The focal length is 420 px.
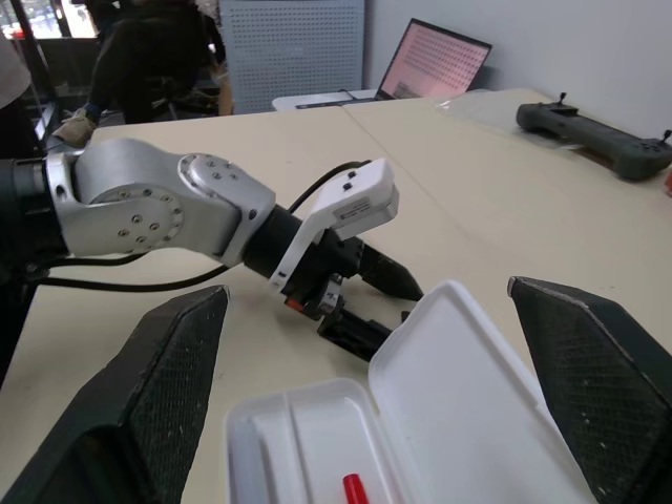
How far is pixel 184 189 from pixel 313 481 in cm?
17.7

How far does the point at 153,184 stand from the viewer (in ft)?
0.73

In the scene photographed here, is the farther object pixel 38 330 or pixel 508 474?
pixel 38 330

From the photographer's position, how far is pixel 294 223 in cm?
27.4

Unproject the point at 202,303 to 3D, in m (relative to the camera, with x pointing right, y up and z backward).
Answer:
(-0.027, -0.011, -0.085)

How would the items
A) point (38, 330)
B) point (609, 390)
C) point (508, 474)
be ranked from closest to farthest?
1. point (609, 390)
2. point (508, 474)
3. point (38, 330)

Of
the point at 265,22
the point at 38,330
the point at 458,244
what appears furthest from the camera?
the point at 265,22

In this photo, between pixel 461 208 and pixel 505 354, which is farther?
pixel 461 208

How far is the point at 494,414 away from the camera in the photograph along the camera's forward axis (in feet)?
0.60

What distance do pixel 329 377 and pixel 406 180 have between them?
28.9 cm

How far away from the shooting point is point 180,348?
0.07 meters

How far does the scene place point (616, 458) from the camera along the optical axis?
65 mm

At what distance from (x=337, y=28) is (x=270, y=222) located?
3.732 ft

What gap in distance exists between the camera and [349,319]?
0.886 ft

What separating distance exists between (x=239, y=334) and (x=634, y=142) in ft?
1.68

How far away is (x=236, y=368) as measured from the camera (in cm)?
27.6

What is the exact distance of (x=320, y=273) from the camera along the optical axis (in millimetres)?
270

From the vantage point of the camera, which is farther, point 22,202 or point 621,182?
point 621,182

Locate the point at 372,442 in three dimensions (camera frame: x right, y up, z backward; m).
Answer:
(0.023, -0.110, -0.238)

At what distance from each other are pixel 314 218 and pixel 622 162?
0.43m

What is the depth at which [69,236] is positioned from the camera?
222mm

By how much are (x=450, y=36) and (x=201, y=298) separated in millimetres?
946

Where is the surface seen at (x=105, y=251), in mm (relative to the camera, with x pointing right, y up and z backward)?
(-131, 0, -236)
